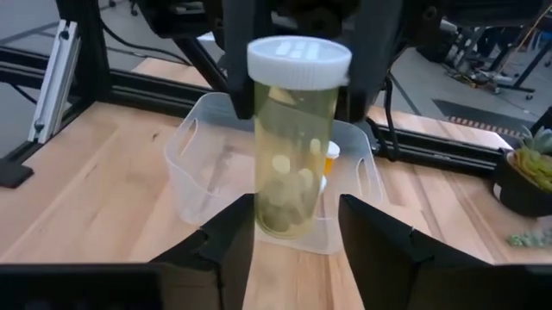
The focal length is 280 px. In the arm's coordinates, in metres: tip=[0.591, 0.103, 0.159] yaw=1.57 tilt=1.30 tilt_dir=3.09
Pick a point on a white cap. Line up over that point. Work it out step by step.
White cap: at (296, 63)
Going straight down, the gripper lands at: (301, 204)
Error right in the picture ~ -0.017 m
Error up in the picture ~ -0.016 m (measured parallel to the ground, though from here the point appears above the landing spot)
Picture right, in the arm's axes = (cos(yaw), sin(yaw)) = (cos(1.57), sin(1.57)) = (0.001, 1.000)
Picture up, in the arm's axes = (-sin(yaw), cos(yaw)) = (-1.000, 0.001)
Move = error right * picture right + error up * picture up = -0.017 * (0.001, 1.000) + (-0.016) * (-1.000, 0.001) = (0.016, -0.017) m
Target = tip + move = (0.591, 0.103) + (0.016, -0.017) = (0.607, 0.086) m
Distance to move = sqrt(0.016**2 + (-0.017)**2) = 0.023 m
Already lined up (within 0.02 m)? 0.023 >= 0.02, so no
